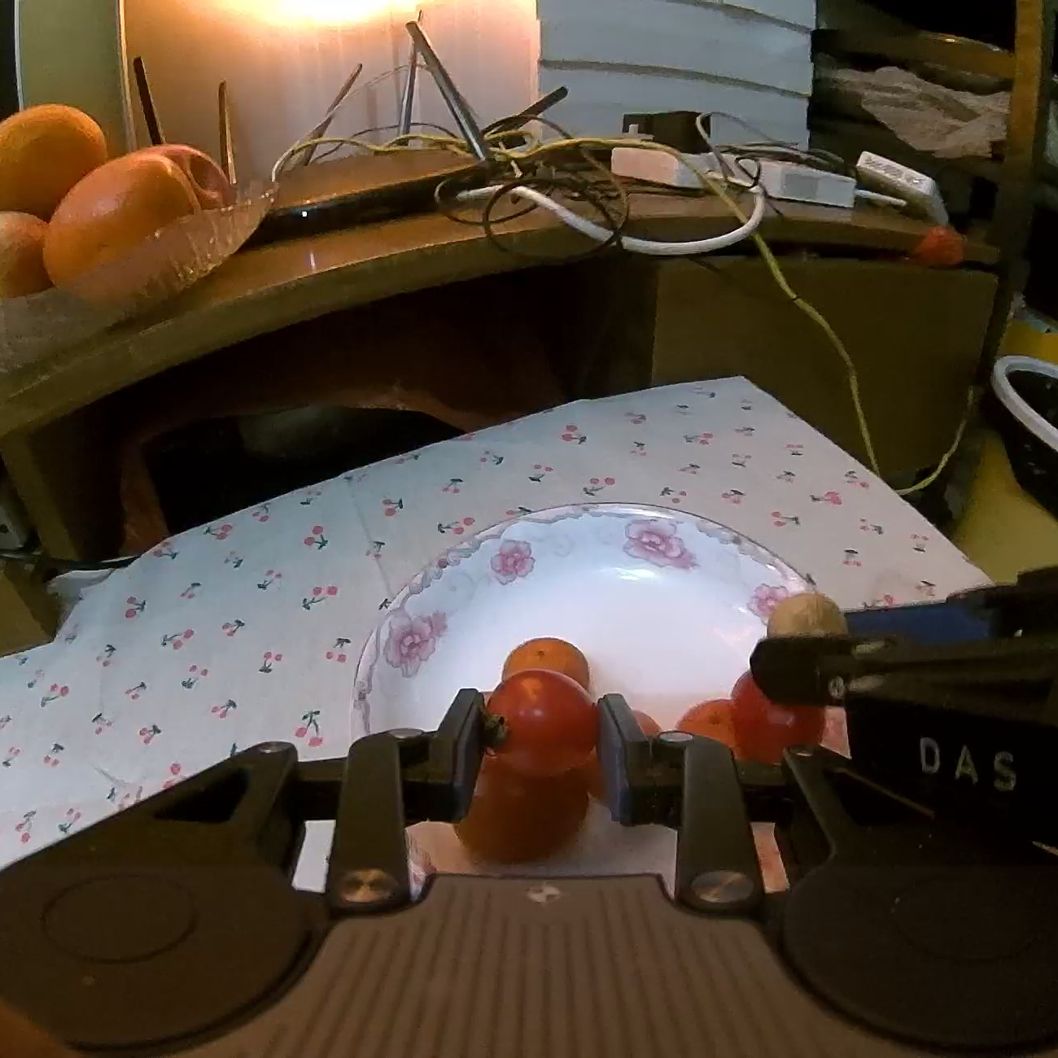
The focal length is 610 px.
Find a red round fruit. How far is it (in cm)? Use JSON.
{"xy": [548, 714], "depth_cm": 14.1}
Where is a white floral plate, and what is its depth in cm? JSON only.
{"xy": [666, 596], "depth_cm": 25.6}
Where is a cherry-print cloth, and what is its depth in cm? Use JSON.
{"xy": [228, 640], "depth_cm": 26.0}
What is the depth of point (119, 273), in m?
0.197
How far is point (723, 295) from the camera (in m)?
0.366
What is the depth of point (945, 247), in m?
0.383
